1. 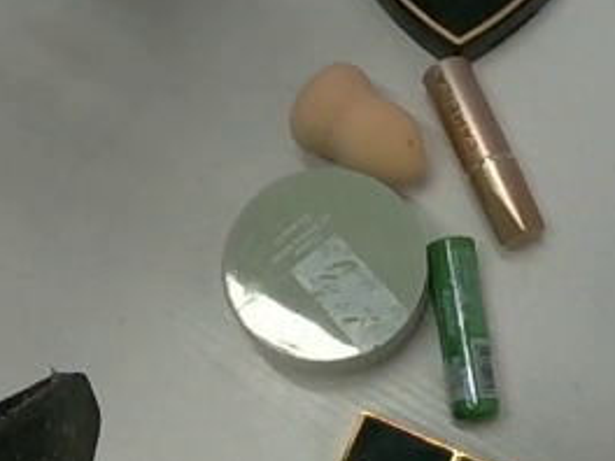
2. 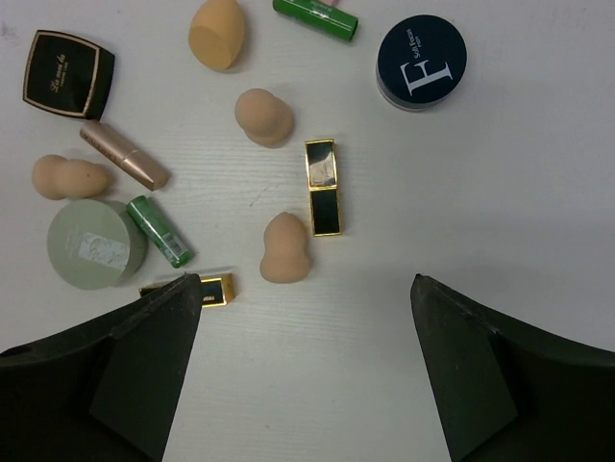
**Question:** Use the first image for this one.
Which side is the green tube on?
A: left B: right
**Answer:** B

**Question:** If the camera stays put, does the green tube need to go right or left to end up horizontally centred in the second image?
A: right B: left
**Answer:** A

